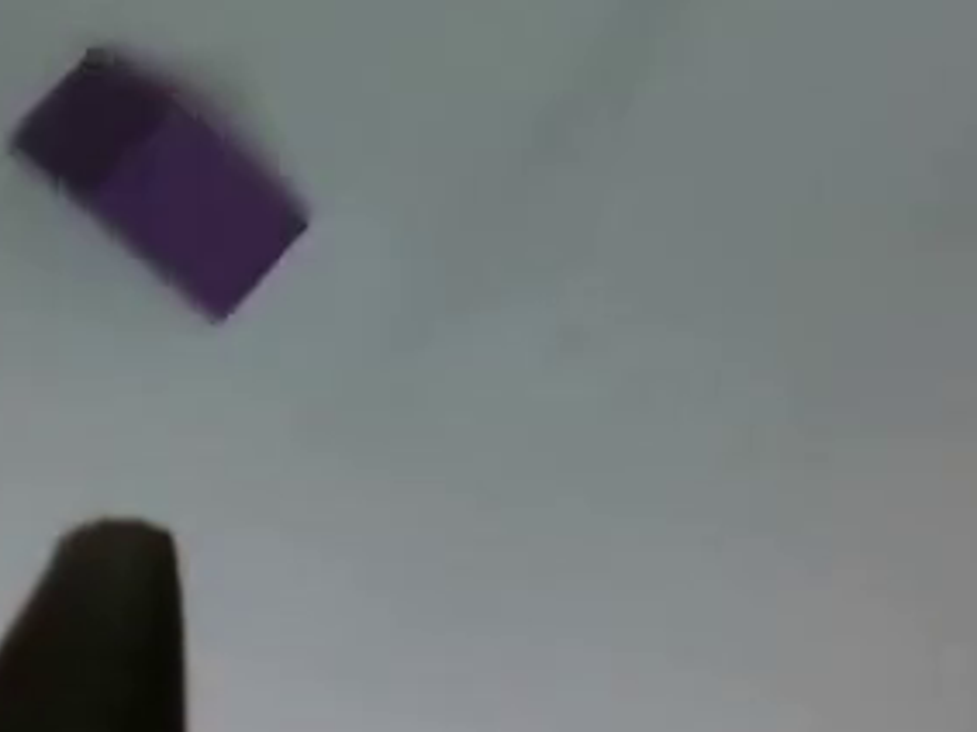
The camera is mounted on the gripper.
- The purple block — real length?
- about 0.056 m
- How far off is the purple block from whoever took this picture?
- about 0.372 m
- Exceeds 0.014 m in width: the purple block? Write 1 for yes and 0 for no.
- 1
